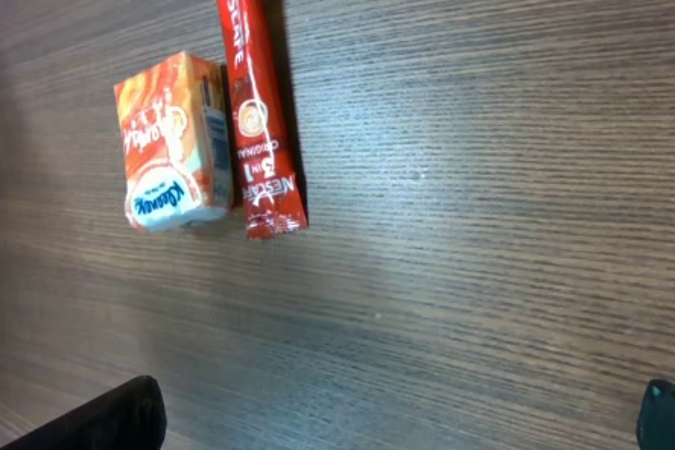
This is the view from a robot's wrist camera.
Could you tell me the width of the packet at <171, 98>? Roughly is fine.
5 centimetres
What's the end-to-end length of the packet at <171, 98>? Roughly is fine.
8 centimetres
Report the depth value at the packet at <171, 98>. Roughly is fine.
22 centimetres
